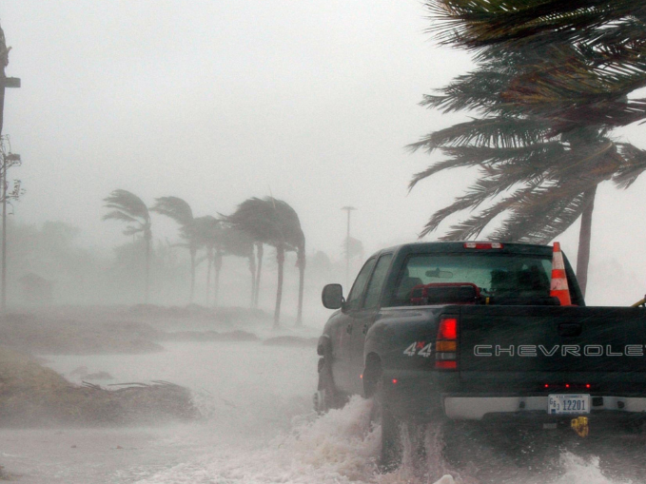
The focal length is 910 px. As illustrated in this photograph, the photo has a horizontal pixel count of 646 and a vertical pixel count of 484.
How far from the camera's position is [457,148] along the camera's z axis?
19521 millimetres

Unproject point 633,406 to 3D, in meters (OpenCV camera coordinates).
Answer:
(2.13, 1.13, 6.11)

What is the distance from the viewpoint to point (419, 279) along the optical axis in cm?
795

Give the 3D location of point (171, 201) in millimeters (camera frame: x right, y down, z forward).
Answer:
(-11306, -3059, 69119)

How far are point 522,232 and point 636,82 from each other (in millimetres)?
7705

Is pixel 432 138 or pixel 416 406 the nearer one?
pixel 416 406

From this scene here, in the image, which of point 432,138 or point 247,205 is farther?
point 247,205

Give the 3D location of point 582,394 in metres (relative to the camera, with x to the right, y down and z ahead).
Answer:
(1.76, 1.03, 6.07)

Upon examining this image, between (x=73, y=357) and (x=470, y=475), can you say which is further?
(x=73, y=357)

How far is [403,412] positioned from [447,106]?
14.3m

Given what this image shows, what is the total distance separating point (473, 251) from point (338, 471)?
87.6 inches

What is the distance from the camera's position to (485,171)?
1875 centimetres

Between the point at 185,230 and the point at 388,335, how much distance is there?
6600 centimetres

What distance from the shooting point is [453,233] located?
1905 cm

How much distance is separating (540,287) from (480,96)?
470 inches

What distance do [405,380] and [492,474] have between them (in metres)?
1.02

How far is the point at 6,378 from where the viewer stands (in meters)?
12.9

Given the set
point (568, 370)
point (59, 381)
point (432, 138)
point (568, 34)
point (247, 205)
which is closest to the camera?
point (568, 370)

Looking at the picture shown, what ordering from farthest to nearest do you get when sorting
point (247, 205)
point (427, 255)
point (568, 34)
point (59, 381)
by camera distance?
point (247, 205) → point (59, 381) → point (568, 34) → point (427, 255)

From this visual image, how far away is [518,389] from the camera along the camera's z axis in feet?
19.9

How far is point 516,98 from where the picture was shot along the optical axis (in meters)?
9.92

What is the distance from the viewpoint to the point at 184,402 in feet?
39.6

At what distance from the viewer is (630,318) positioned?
20.1 feet
